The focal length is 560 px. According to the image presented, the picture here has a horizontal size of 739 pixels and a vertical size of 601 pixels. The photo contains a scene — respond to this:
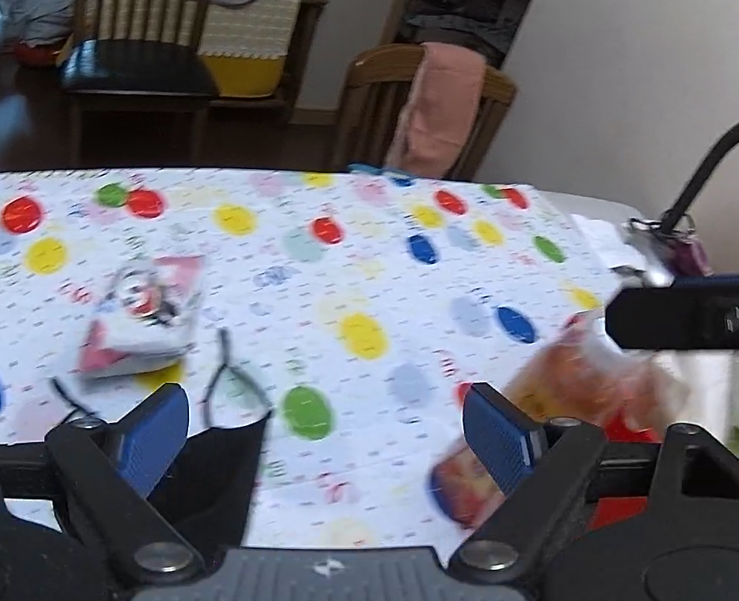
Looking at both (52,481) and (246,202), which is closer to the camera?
(52,481)

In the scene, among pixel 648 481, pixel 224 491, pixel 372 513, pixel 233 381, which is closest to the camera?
pixel 648 481

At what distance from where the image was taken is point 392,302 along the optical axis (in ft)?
1.682

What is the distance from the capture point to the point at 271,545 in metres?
0.319

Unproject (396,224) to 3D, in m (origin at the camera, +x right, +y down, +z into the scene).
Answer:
(0.029, -0.082, 0.603)

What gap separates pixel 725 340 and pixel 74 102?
1463 millimetres

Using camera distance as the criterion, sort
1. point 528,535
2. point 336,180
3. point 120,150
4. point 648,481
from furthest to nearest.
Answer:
point 120,150 → point 336,180 → point 648,481 → point 528,535

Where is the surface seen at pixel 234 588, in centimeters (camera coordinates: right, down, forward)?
(-1.4, 3.2, 5.4)

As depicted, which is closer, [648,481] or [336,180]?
[648,481]

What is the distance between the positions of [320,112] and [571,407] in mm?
2041

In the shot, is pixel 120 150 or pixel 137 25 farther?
pixel 120 150

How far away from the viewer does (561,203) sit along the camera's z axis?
784 mm

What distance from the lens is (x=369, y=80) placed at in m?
0.978

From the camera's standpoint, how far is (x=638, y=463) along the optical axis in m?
0.088

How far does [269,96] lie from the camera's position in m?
1.907

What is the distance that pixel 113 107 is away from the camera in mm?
1250

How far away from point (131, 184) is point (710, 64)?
2.975ft

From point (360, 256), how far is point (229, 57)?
4.716ft

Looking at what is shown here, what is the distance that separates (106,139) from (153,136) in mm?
160

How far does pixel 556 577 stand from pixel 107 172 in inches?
22.08

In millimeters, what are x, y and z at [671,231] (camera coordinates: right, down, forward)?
(446, -93, 728)

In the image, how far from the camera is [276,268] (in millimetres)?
493

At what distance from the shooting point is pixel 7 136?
157.6 centimetres
